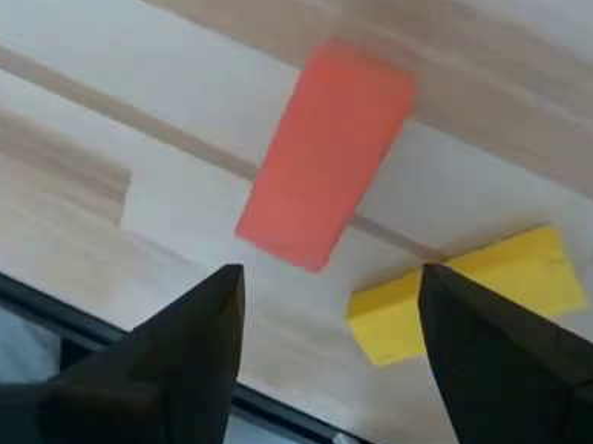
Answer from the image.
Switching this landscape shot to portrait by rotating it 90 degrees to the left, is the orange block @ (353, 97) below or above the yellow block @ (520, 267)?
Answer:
below
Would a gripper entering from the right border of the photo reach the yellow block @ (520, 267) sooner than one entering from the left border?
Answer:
yes
